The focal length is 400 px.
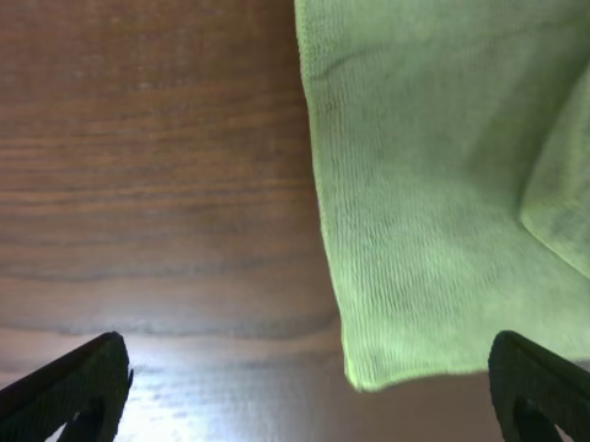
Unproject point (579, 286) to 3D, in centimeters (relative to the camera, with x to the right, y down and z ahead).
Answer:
(12.6, 2.9, 17.2)

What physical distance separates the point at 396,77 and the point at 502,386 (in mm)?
128

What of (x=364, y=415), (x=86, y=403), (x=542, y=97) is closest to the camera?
(x=86, y=403)

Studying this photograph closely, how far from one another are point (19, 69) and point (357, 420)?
22.6 centimetres

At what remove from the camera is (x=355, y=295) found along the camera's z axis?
172mm

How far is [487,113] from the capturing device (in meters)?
0.170

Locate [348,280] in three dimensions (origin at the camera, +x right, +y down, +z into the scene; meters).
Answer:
(0.023, 0.026, 0.172)

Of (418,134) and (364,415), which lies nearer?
(418,134)

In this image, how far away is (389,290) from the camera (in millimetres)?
172

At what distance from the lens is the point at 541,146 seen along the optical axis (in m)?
0.170

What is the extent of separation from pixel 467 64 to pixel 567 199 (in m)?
0.072

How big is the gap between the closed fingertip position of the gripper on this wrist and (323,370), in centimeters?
10.3

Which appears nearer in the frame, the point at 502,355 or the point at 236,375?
the point at 502,355

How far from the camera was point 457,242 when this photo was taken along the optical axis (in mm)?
172

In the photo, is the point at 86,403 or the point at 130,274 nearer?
the point at 86,403

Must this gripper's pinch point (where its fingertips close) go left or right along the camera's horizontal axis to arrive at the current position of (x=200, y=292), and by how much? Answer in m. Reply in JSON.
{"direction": "left", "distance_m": 0.045}

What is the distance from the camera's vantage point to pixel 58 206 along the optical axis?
18.4cm

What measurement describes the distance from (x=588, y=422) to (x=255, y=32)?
17.8cm

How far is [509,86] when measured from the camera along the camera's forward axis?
6.65 inches

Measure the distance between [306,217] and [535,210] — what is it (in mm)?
100

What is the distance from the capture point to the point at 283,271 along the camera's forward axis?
18.7 cm

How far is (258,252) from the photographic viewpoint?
0.611 feet

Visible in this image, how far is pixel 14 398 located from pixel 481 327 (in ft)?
0.550

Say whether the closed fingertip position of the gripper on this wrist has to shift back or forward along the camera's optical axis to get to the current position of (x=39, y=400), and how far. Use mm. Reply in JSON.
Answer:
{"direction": "back", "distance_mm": 29}

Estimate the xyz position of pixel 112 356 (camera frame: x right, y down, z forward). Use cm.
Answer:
(-4.0, 3.0, 8.7)

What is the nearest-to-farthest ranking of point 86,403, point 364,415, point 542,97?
point 86,403, point 542,97, point 364,415

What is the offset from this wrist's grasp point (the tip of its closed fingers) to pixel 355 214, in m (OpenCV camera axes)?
(0.025, -0.037, 0.077)
